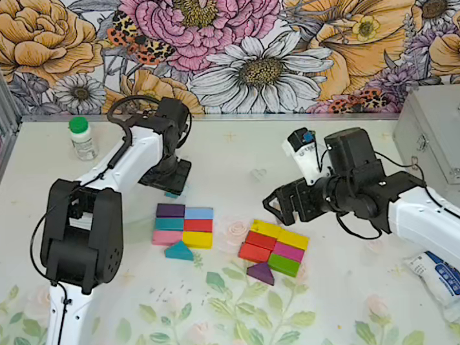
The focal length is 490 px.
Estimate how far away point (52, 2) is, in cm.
102.9
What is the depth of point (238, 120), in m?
1.298
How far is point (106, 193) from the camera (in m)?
0.633
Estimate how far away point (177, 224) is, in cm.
102.3
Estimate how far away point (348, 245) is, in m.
1.008
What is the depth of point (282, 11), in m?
1.048
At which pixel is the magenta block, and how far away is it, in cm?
(283, 249), 98.9 cm
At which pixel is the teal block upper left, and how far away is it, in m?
(180, 250), 0.980 m
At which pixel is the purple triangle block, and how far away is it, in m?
(260, 271), 0.950 m
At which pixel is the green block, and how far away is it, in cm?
(277, 263), 97.8 cm
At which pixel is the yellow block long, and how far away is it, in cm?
(284, 236), 101.9 cm
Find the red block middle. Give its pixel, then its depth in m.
(247, 250), 0.985 m
